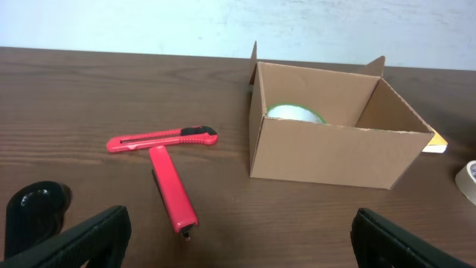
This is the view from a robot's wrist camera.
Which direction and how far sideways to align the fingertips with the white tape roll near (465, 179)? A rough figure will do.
Right: 12 inches

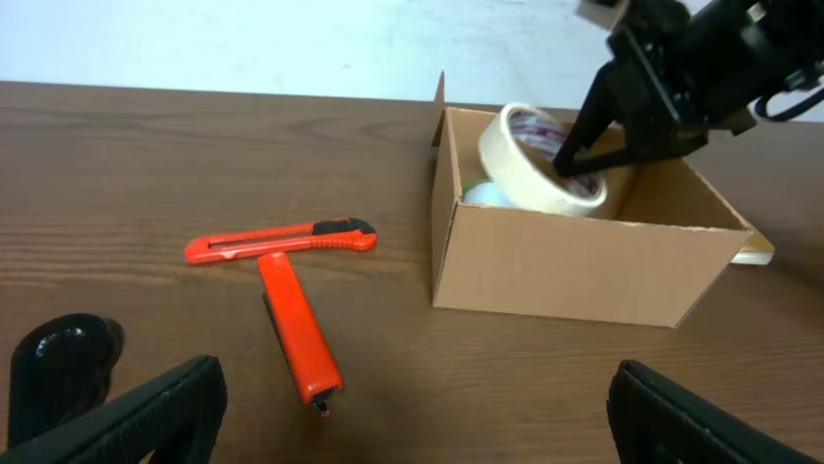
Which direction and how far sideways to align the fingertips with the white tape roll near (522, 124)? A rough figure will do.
Right: 3 inches

